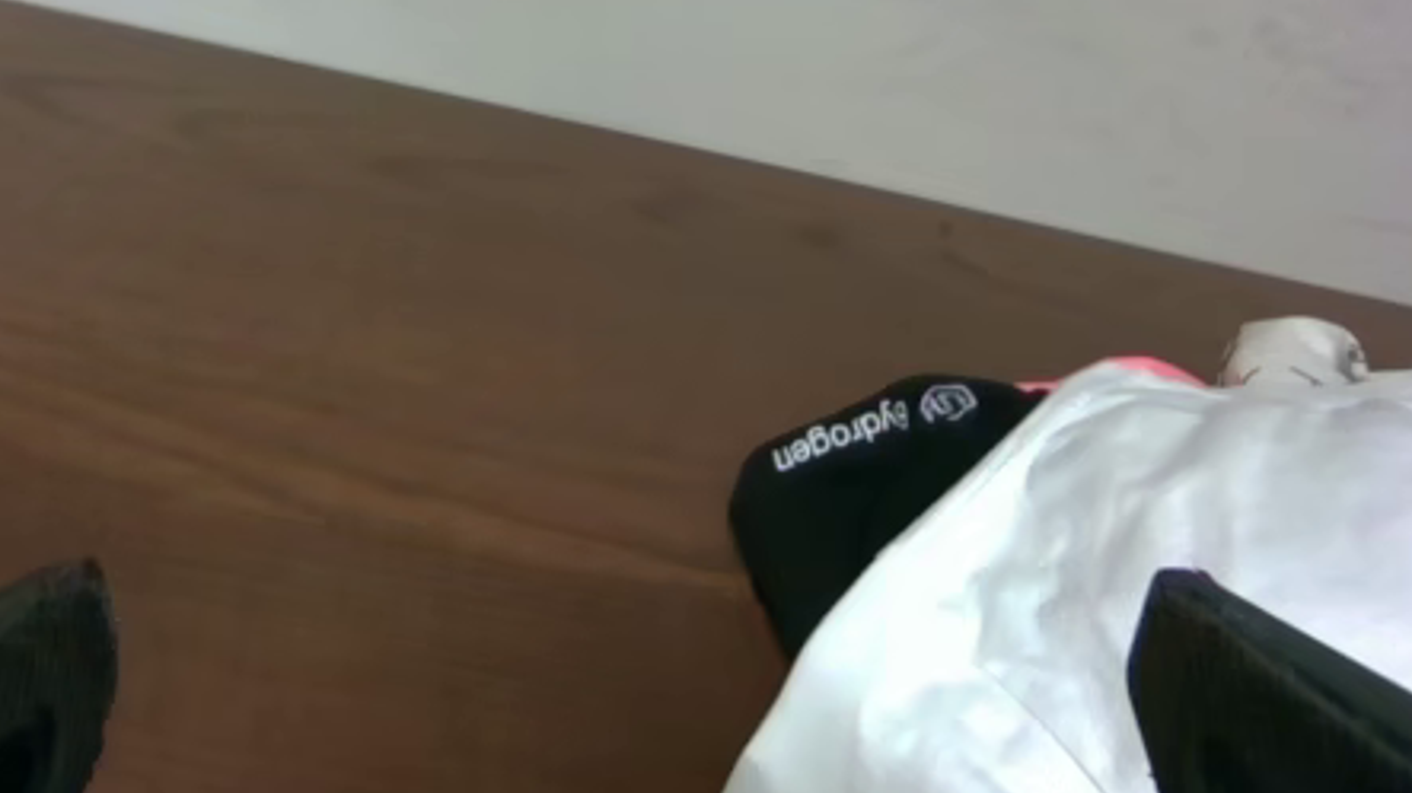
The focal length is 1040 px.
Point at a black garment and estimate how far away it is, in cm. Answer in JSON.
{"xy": [839, 482], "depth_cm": 32.8}
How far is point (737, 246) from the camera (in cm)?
52.4
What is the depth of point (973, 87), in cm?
59.3
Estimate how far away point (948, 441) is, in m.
0.33
